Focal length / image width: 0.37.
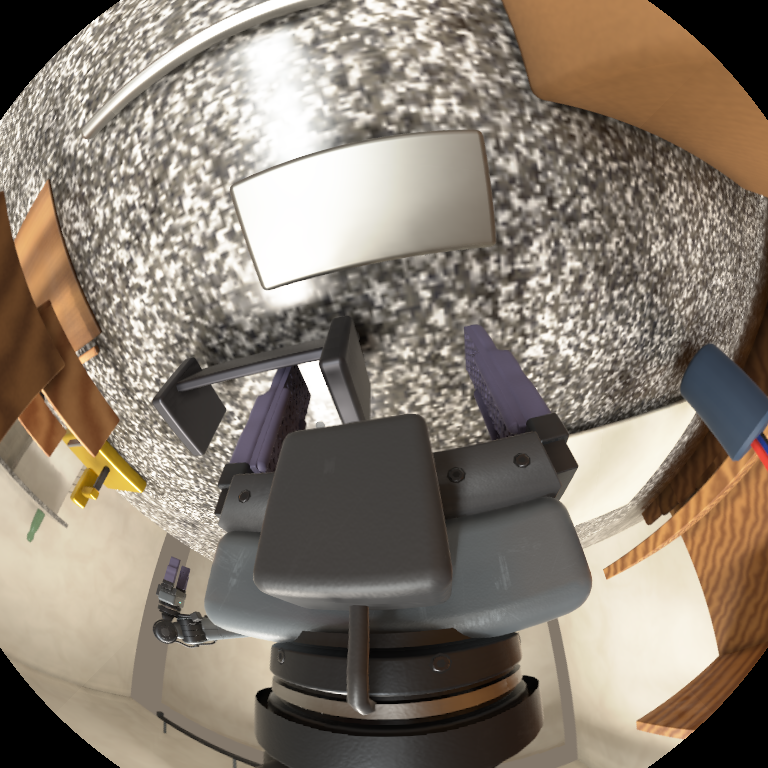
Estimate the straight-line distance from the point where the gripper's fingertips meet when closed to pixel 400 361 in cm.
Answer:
2.9

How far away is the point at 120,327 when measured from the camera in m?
0.153

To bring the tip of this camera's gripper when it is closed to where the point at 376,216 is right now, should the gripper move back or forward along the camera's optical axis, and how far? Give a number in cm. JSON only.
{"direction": "back", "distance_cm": 4.9}

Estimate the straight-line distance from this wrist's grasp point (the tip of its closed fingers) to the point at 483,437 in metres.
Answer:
0.132

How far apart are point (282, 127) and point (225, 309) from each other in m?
0.115

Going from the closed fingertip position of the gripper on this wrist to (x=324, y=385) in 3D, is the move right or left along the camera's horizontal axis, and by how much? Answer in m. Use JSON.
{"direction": "left", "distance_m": 0.041}

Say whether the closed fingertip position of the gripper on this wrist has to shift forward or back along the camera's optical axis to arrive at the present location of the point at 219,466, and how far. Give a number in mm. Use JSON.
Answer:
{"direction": "forward", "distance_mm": 99}

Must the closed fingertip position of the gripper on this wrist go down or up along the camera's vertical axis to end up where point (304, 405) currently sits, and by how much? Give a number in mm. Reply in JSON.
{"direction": "down", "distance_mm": 24}

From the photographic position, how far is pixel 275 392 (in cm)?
13.0

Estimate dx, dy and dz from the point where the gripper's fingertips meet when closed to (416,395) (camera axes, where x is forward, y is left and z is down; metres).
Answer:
(0.045, -0.025, 0.021)

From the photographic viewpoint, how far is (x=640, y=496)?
412mm

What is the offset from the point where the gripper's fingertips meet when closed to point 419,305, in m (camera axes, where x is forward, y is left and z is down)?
(0.003, -0.022, -0.034)

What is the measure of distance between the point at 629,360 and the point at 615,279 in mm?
90

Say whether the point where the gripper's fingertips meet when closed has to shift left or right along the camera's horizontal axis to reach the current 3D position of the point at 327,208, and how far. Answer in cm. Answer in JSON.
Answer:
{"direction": "left", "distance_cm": 2.4}

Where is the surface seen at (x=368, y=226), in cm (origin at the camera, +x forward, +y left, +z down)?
(11.1, 0.7, -7.0)

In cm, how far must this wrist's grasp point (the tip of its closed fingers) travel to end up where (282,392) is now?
5.8

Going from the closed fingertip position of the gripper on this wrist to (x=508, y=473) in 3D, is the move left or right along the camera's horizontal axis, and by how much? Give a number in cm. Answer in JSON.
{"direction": "right", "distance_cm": 3.2}

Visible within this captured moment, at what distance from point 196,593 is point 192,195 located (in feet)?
15.014

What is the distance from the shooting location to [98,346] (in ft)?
0.525

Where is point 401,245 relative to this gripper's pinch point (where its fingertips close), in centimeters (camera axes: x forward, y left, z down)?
(-4.1, -0.9, -5.1)
